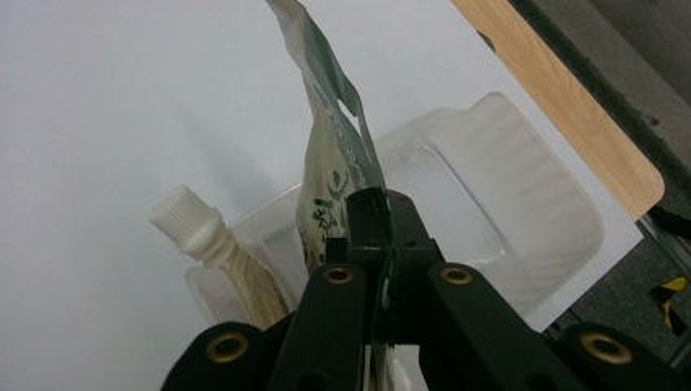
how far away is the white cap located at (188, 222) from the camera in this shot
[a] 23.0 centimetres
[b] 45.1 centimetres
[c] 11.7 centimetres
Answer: c
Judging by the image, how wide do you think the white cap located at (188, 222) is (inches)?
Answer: 0.8 inches
